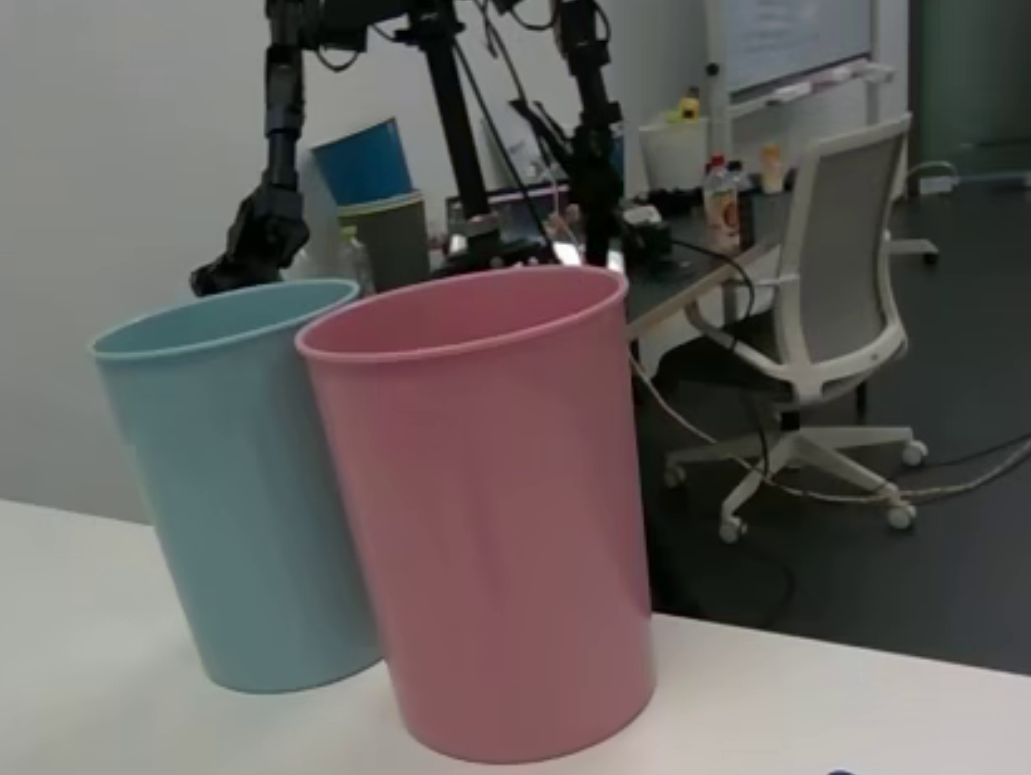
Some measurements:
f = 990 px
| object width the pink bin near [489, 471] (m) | 0.139 |
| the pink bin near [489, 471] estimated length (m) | 0.263 |
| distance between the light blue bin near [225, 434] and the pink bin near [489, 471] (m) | 0.173 |
